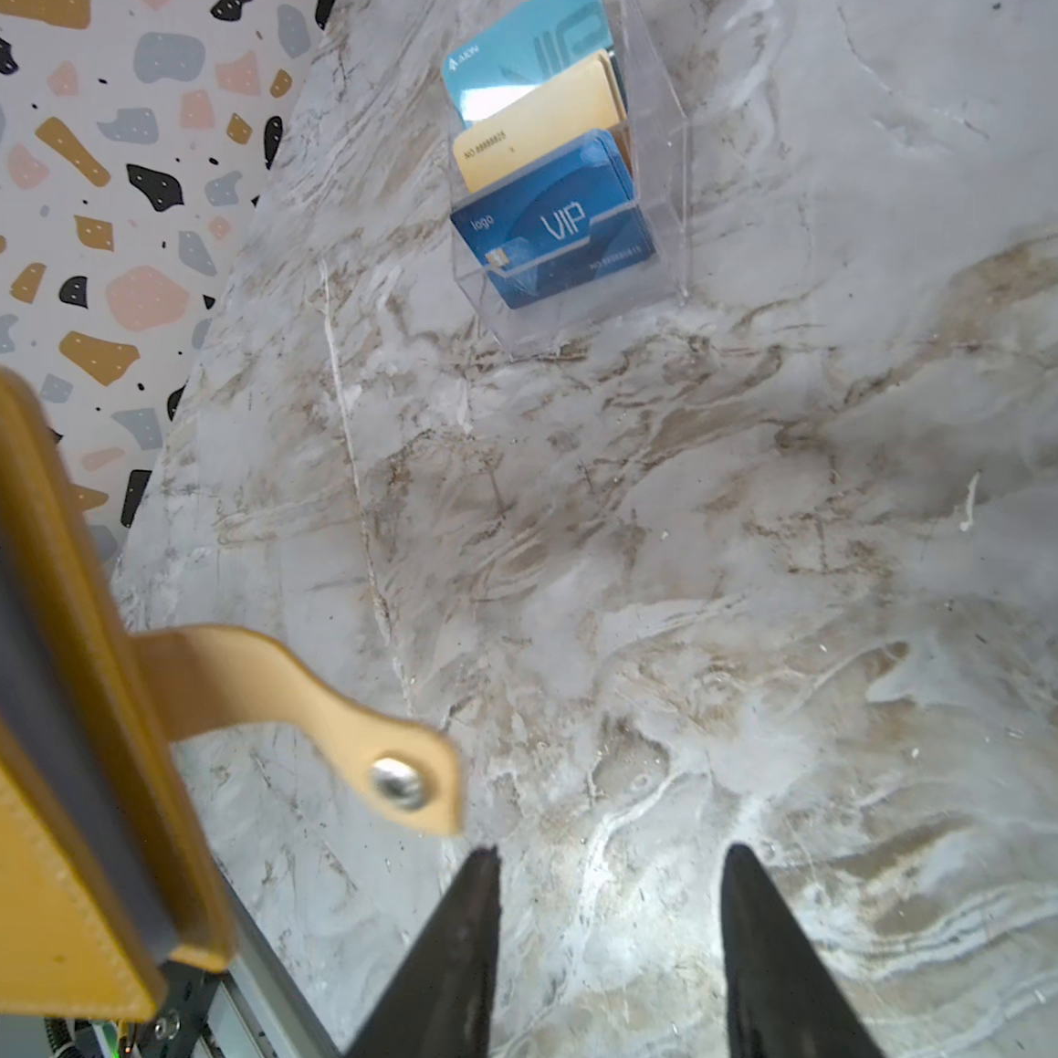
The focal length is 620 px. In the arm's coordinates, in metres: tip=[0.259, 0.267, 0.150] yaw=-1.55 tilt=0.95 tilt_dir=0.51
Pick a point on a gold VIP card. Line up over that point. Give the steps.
Gold VIP card: at (577, 103)
Where the gripper would land: (826, 813)
Offset right in the picture ~ -0.057 m
Offset up in the picture ~ 0.265 m
Picture right, in the arm's axes = (cos(yaw), sin(yaw)) = (cos(-1.55), sin(-1.55)) = (0.021, -1.000)
Picture up, in the arm's axes = (-sin(yaw), cos(yaw)) = (1.000, 0.021)
Move = offset right * picture right + offset up * picture up = -0.057 * (0.021, -1.000) + 0.265 * (1.000, 0.021) = (0.264, 0.063) m
Goal = tip + move = (0.259, 0.267) + (0.264, 0.063) = (0.523, 0.330) m
Length of the move = sqrt(0.264**2 + 0.063**2) = 0.271 m
Lined up before moving (within 0.02 m)? 0.271 >= 0.02, so no
